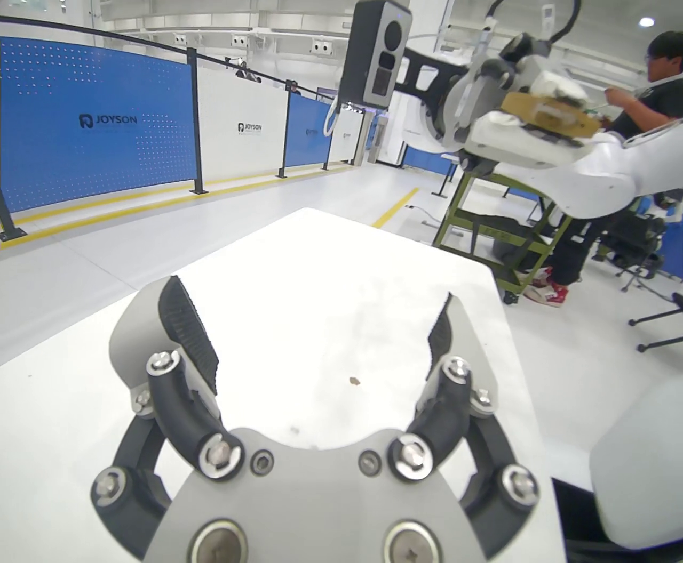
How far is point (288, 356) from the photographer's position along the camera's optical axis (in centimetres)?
33.6

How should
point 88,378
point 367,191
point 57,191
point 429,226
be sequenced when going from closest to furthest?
point 88,378, point 57,191, point 429,226, point 367,191

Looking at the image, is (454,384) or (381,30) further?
(381,30)

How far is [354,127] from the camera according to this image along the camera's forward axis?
484.6 cm

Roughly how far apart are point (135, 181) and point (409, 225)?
2.608 metres

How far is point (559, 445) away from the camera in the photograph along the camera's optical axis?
1.874 ft

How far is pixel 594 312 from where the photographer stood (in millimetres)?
1985

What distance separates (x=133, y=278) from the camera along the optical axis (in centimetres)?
130.1

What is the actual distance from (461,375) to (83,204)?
7.992ft

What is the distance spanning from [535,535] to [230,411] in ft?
1.037

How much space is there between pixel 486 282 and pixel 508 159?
1.836 ft

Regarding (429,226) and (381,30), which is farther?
(429,226)

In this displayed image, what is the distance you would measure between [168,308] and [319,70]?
6.482 metres

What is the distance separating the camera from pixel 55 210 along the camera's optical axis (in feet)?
5.066

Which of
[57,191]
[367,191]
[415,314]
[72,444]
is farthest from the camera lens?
[367,191]

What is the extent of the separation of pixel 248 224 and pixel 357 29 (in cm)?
206.2

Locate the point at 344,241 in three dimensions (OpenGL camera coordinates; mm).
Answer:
(57, 114, -677)

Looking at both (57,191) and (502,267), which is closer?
(57,191)

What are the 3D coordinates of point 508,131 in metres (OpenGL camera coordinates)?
(0.098, 0.080, -0.127)

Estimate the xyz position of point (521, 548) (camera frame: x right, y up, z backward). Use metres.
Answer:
(0.177, -0.235, -0.198)

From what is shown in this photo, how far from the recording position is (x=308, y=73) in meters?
5.009

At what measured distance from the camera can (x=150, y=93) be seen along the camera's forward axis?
1.734 metres

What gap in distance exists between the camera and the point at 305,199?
9.662 feet
